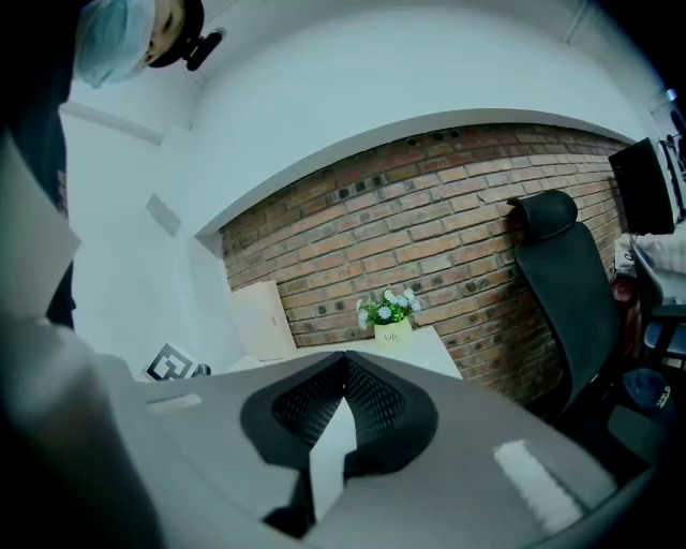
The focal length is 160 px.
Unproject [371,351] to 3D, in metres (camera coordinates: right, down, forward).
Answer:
(0.081, 0.254, 0.486)

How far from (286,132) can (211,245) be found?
2.184ft

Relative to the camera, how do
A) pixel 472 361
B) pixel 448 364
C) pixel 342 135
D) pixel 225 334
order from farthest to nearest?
pixel 225 334 > pixel 472 361 > pixel 342 135 > pixel 448 364

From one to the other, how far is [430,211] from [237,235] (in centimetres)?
87.2

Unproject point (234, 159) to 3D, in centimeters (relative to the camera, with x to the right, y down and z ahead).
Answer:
(-48.0, -48.3, 53.2)

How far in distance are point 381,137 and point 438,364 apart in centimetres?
68.1

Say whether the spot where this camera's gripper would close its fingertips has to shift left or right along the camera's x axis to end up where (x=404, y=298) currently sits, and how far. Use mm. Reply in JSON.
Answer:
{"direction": "right", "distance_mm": 169}

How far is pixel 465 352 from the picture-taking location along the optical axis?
0.49 m

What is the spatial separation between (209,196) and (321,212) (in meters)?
0.55

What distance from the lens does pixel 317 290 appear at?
629 millimetres

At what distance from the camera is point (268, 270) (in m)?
0.69

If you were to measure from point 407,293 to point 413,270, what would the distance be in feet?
0.40

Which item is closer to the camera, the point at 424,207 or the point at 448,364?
the point at 448,364

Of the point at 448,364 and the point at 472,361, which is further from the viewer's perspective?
the point at 472,361

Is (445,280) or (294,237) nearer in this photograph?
(445,280)

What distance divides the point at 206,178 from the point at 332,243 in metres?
0.73

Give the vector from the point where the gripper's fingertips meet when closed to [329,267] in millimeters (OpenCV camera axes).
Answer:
(-56, -69, 505)

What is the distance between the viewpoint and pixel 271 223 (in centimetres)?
66.9

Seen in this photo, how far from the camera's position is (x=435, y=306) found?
1.706ft

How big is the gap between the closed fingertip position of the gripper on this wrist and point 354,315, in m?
0.50

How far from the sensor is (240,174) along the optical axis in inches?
20.72

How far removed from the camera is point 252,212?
2.278 ft

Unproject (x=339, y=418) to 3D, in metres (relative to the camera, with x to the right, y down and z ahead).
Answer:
(-0.013, 0.284, 0.250)

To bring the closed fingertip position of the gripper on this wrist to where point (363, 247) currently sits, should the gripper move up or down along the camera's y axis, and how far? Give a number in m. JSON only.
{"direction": "up", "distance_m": 0.141}

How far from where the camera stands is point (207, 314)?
2.035 feet

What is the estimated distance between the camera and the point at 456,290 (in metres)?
0.50

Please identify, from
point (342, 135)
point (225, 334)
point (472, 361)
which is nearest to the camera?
point (342, 135)
